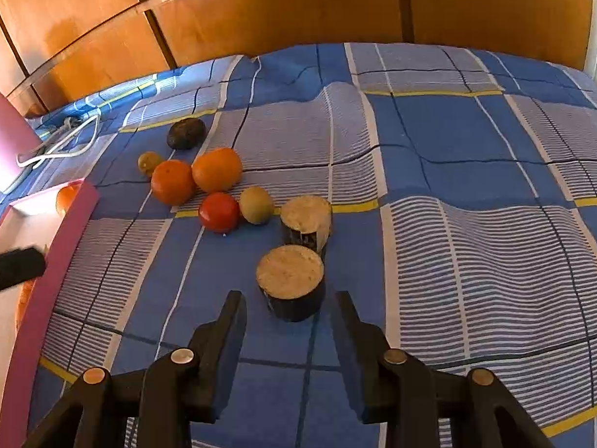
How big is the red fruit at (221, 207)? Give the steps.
Real size ≈ 2.8 cm
Opposite edges: (213, 231), (226, 193)
Size in the image = √((226 − 213)² + (231 − 193)²) = 40 px
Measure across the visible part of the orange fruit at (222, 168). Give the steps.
Real size ≈ 4.0 cm
Opposite edges: (193, 175), (241, 165)
Size in the image = √((241 − 193)² + (175 − 165)²) = 49 px
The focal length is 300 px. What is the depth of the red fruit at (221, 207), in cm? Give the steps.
Distance = focal length × real size ÷ size in the image = 300 × 2.8 ÷ 40 = 21.0 cm
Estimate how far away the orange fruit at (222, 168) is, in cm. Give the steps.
Distance = focal length × real size ÷ size in the image = 300 × 4.0 ÷ 49 = 24.5 cm
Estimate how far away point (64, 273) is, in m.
0.220
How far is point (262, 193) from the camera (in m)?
0.208
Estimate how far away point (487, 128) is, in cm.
22.8
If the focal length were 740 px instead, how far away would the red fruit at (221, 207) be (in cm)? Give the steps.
Distance = focal length × real size ÷ size in the image = 740 × 2.8 ÷ 40 = 51.8 cm
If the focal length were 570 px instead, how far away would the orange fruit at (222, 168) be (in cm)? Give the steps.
Distance = focal length × real size ÷ size in the image = 570 × 4.0 ÷ 49 = 46.5 cm
